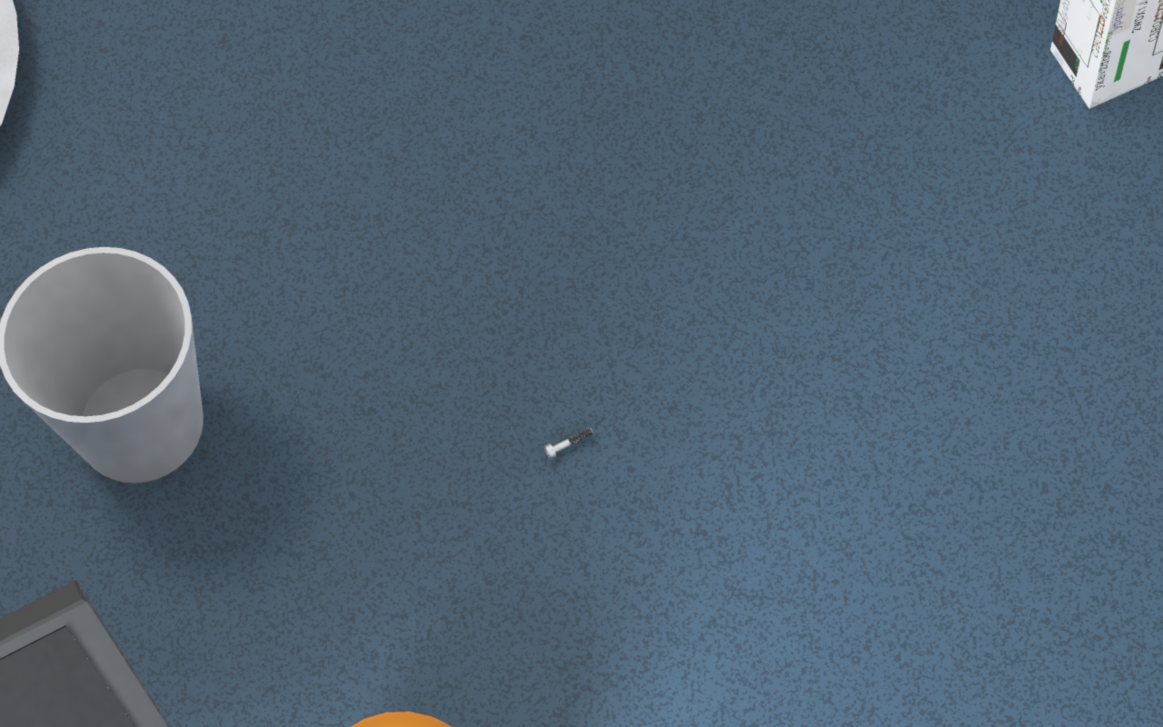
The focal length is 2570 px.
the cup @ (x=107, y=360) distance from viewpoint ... 1.25 metres
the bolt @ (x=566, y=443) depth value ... 1.23 metres
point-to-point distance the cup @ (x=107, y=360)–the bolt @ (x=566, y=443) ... 0.23 metres
